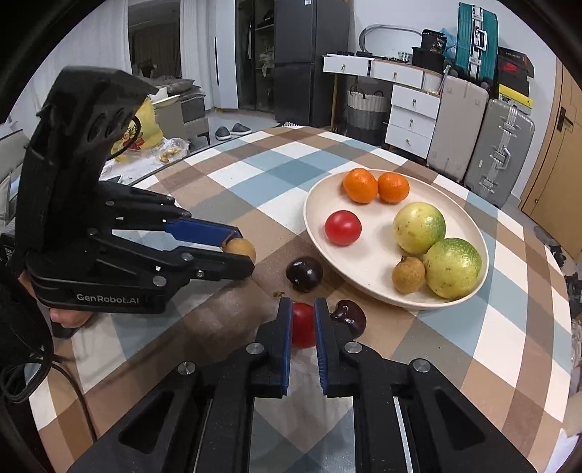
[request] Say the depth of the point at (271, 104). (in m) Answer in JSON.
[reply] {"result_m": 2.351}
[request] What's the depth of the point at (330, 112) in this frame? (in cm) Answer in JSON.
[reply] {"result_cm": 196.3}
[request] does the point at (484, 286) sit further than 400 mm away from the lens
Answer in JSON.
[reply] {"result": false}
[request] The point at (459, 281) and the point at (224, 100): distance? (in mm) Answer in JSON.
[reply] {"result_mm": 3828}
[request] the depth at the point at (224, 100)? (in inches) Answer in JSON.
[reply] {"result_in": 109.8}
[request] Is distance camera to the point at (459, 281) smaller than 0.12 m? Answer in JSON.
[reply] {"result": false}
